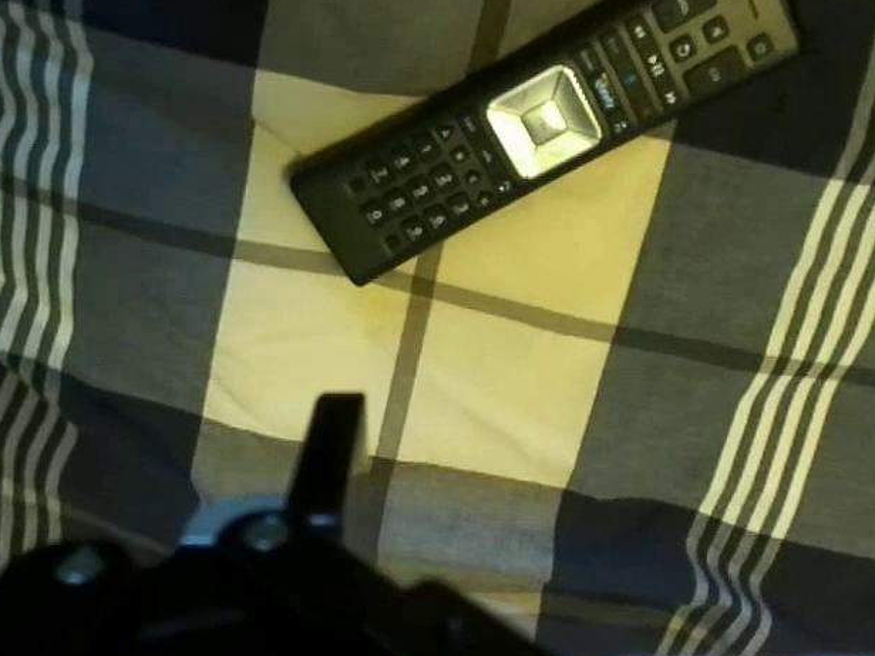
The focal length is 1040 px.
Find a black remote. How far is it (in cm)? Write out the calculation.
Pixel: (693, 27)
Edges: (519, 50), (580, 164)
Apparent span = sqrt((580 - 519)^2 + (164 - 50)^2) = 129 px
Actual span ≈ 4.7 cm
Depth = focal length * actual span / apparent span = 1040 * 4.7 / 129 = 37.9 cm
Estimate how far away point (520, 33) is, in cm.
37.1
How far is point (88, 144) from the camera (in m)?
0.39
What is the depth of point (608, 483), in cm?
44.9
